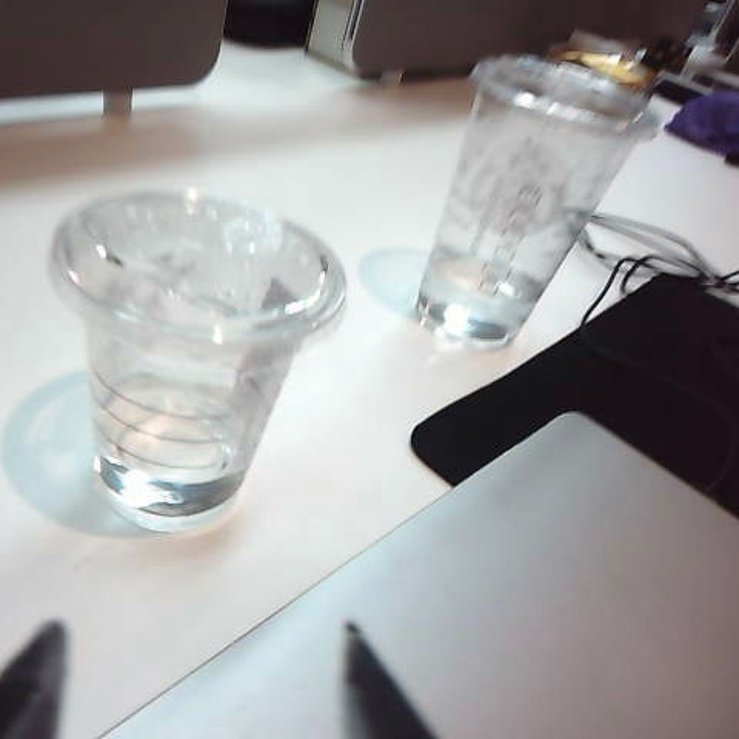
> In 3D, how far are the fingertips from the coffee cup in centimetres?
12.1
